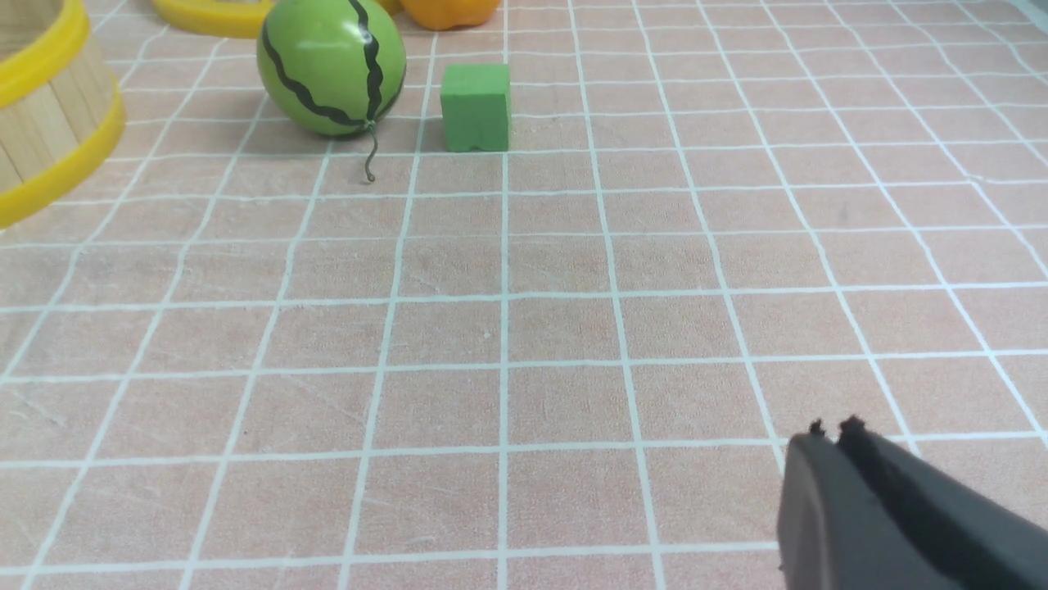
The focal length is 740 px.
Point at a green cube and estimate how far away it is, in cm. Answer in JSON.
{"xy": [476, 107], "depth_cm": 39.7}
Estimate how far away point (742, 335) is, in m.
0.31
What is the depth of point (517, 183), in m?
0.39
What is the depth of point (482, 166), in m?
0.40
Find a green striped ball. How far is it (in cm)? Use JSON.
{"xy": [332, 65], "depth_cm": 37.7}
